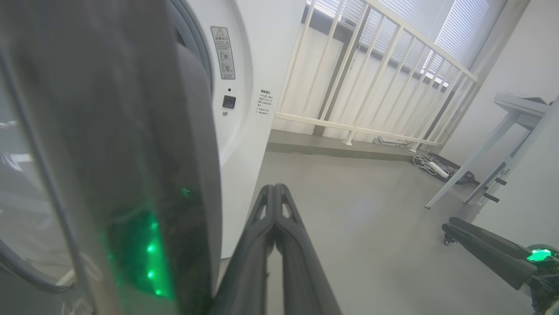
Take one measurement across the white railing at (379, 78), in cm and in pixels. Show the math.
Actual size ≈ 76.9 cm
Endpoints: (360, 132), (402, 19)
Size in pixels = √((402 - 360)² + (132 - 19)²) = 121 px
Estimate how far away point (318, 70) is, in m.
1.39
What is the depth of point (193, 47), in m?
0.32
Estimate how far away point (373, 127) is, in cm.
168.6
